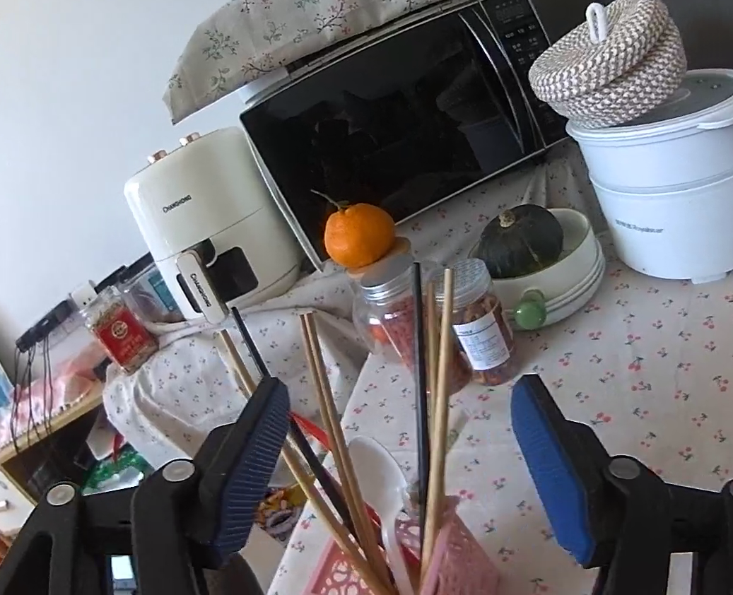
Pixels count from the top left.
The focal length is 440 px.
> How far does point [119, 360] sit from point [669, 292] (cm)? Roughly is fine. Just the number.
84
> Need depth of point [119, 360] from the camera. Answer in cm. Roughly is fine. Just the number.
70
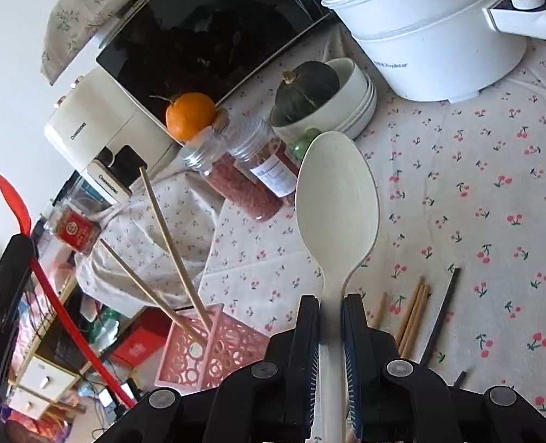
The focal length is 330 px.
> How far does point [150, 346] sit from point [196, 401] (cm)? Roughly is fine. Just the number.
118
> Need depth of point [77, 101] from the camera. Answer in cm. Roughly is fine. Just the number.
59
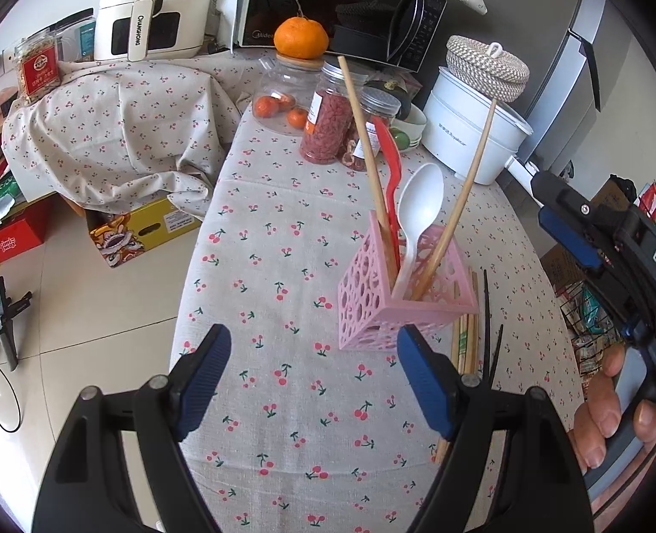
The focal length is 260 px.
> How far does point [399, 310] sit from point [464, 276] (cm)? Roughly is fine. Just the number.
6
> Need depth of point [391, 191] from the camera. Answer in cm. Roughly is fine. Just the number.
17
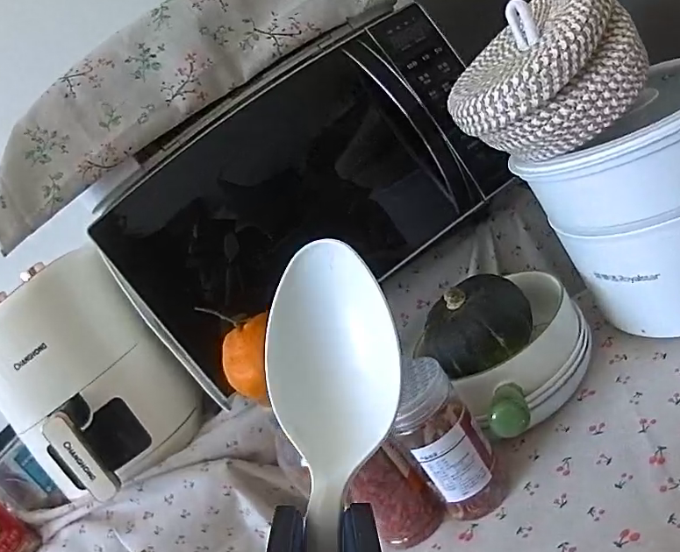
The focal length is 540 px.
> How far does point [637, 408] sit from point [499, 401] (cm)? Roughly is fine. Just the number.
12
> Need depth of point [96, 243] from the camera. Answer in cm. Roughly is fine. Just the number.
52
